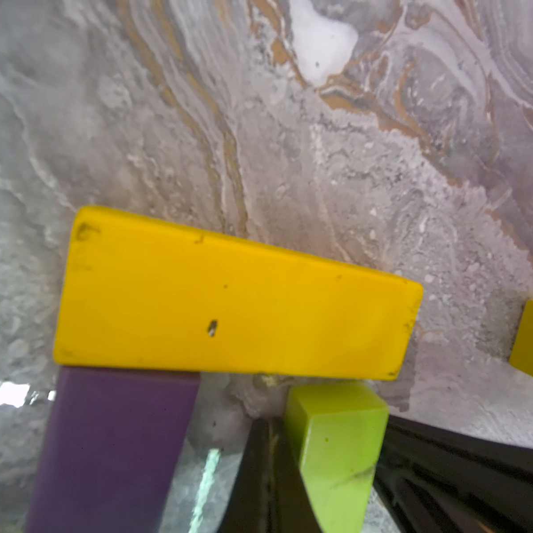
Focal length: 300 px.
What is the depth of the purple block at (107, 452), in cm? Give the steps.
Physical size ≈ 2.8 cm
Opposite edges: (44, 438), (175, 467)
Size in pixels = √((175 − 44)² + (467 − 438)²) = 134 px
Distance = focal length × physical size ÷ size in pixels = 300 × 2.8 ÷ 134 = 6.3 cm
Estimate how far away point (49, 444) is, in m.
0.061
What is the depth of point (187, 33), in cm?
6.8
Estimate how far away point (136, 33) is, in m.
0.065
